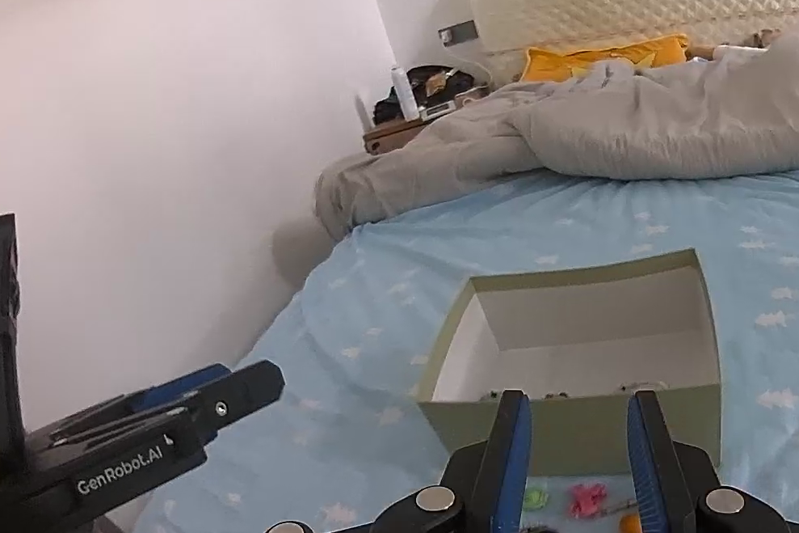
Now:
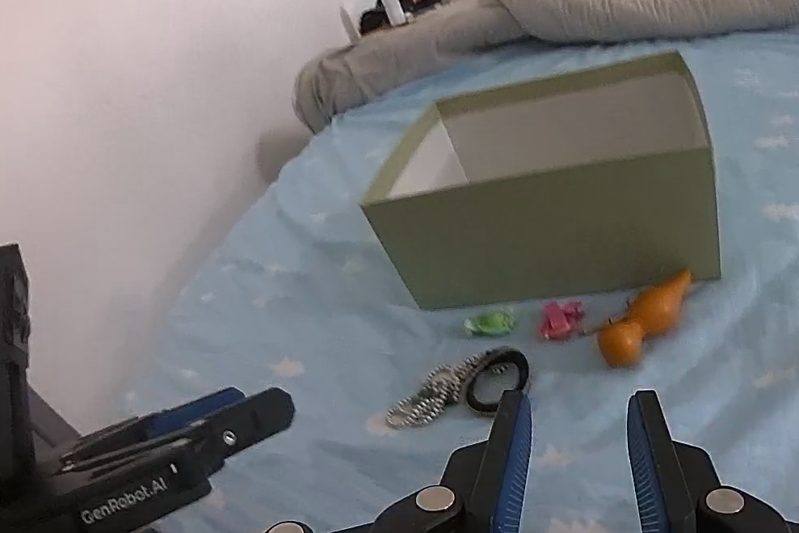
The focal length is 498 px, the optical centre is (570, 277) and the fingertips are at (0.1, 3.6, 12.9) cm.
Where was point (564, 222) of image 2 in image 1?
[594, 431]
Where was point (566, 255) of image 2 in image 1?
[594, 451]
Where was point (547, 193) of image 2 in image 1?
[582, 413]
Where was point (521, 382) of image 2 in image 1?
out of view
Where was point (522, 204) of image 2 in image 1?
[560, 419]
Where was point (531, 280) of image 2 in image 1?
[562, 463]
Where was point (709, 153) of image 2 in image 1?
[719, 389]
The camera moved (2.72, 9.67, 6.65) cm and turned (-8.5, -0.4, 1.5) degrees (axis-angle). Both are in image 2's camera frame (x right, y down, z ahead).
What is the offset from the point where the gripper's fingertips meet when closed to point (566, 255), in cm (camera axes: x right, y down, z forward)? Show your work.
Match in image 1: (594, 451)
Lens distortion: too large to triangulate
Depth: about 33.4 cm
Right of the camera = (x - centre x) * depth / focal length = (566 - 570) * 33.4 / 498 = -0.3 cm
Down from the camera = (y - centre y) * depth / focal length = (255 - 277) * 33.4 / 498 = -1.5 cm
From the fingertips = (right, down, depth) - fingertips = (-0.3, -1.5, 33.4) - (0.1, 3.6, 12.9) = (-0.4, -5.1, 20.5) cm
If I closed now, would that point be between the fingertips? no
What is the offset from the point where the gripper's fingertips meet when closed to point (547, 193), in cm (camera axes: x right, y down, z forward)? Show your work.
Match in image 1: (582, 413)
Lens distortion: small
Corrected for the turn = (582, 413) rotated by (8.5, 0.4, -1.5) degrees = (588, 336)
Parallax in y = 336 - 193 = 143 px
Pixels from centre = 336 - 277 = 59 px
Depth = (focal length * move down - pixels from centre * move ahead) / parallax = (498 * 9.67 - 59 * 6.65) / 143 = (4815.66 - 392.35) / 143 = 4423.31 / 143 = 30.9 cm
Right of the camera = (x - centre x) * depth / focal length = (547 - 570) * 30.9 / 498 = -1.4 cm
Down from the camera = (y - centre y) * depth / focal length = (193 - 277) * 30.9 / 498 = -5.2 cm
From the fingertips = (right, down, depth) - fingertips = (-1.4, -5.2, 30.9) - (0.1, 3.6, 12.9) = (-1.5, -8.8, 18.0) cm
If I closed now, would that point be between the fingertips? no
